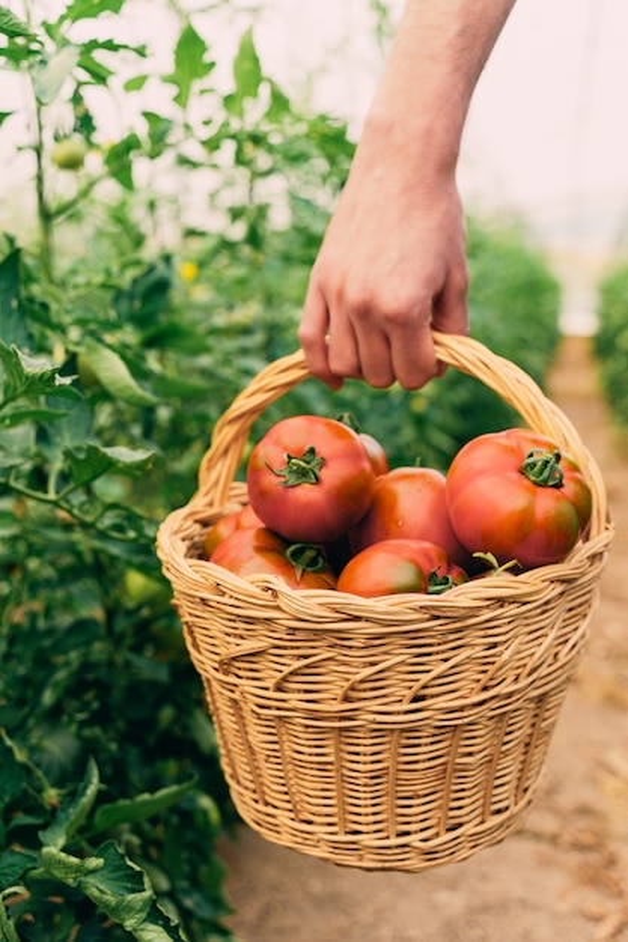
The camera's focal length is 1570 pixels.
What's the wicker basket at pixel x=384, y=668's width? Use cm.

Roughly 21.1 cm.

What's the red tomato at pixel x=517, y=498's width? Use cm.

Roughly 8.4 cm.

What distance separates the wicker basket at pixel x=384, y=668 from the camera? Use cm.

The wicker basket at pixel x=384, y=668 sits about 85.1 cm away.

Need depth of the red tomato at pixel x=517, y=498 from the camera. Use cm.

89.3 cm from the camera.

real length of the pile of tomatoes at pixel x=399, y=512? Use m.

It measures roughly 0.225 m.

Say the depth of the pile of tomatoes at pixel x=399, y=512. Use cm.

95.7 cm or so.

